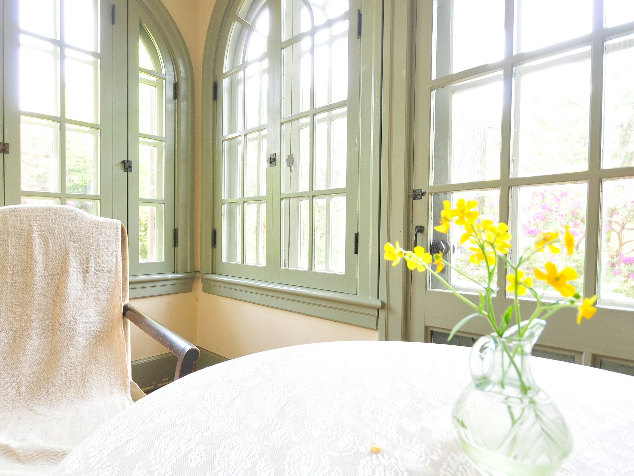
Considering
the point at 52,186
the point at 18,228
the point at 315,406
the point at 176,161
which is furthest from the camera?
the point at 176,161

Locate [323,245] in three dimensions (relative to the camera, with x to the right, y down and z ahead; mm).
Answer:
(20, 36, 1798)

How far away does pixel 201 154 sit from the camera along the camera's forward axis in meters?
2.32

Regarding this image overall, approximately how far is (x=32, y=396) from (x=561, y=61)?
192 cm

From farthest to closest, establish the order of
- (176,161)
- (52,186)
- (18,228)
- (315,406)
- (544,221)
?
(176,161), (52,186), (544,221), (18,228), (315,406)

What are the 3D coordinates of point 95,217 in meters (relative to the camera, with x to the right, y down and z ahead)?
(-0.80, -0.07, 1.24)

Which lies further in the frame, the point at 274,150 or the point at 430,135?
the point at 274,150

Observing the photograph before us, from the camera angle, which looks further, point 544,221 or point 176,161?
point 176,161

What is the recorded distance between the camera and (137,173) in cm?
205

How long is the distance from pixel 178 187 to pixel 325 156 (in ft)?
3.44

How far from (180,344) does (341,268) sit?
0.95 meters

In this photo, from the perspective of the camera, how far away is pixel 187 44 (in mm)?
2290

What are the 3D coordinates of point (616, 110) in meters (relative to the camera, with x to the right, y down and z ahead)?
(0.86, -0.37, 1.16)

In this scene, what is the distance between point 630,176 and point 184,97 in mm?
2206

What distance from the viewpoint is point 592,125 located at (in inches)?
46.0

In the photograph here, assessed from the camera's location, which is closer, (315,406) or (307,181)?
(315,406)

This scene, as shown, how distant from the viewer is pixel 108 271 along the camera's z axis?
1.22m

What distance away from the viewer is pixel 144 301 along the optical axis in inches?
81.6

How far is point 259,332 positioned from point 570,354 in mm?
1358

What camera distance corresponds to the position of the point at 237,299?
2120 millimetres

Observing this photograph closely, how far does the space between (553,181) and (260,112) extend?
1477 mm

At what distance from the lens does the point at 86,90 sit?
6.13ft

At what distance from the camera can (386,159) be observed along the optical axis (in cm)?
152
